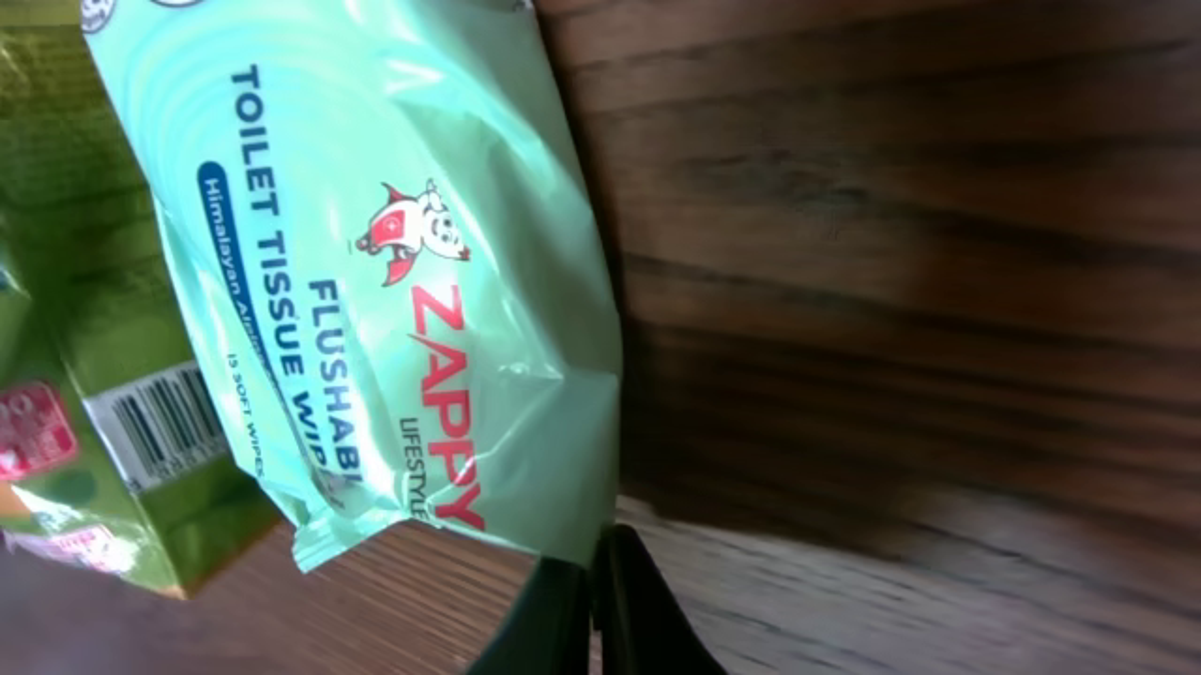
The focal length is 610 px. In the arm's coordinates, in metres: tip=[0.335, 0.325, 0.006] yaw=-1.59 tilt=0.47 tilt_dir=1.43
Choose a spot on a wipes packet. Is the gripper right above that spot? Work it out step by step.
Wipes packet: at (348, 128)
Where the gripper would land: (628, 510)
Offset right in the picture ≈ -0.030 m
Offset up in the picture ≈ 0.062 m
Picture right, in the arm's axes = (cos(yaw), sin(yaw)) = (cos(-1.59), sin(-1.59)) = (-0.019, -1.000)
Picture up, in the arm's axes = (-sin(yaw), cos(yaw)) = (1.000, -0.019)
Move = offset right × picture right + offset up × picture up = -0.030 × (-0.019, -1.000) + 0.062 × (1.000, -0.019) = (0.063, 0.029) m
New position = tip + move = (0.335, 0.325) + (0.063, 0.029) = (0.398, 0.354) m
Length of the move = √(0.063² + 0.029²) = 0.069 m
Lined up (within 0.02 m)? 0.069 ≥ 0.02, so no
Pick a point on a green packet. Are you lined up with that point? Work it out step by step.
Green packet: at (132, 503)
Where the gripper would land: (628, 510)
Offset right in the picture ≈ -0.081 m
Offset up in the picture ≈ -0.002 m
Picture right, in the arm's axes = (cos(yaw), sin(yaw)) = (cos(-1.59), sin(-1.59)) = (-0.019, -1.000)
Picture up, in the arm's axes = (-sin(yaw), cos(yaw)) = (1.000, -0.019)
Move = offset right × picture right + offset up × picture up = -0.081 × (-0.019, -1.000) + (-0.002) × (1.000, -0.019) = (0.000, 0.081) m
New position = tip + move = (0.335, 0.325) + (0.000, 0.081) = (0.335, 0.406) m
Length of the move = √(0.000² + 0.081²) = 0.081 m
Lined up (within 0.02 m)? 0.081 ≥ 0.02, so no
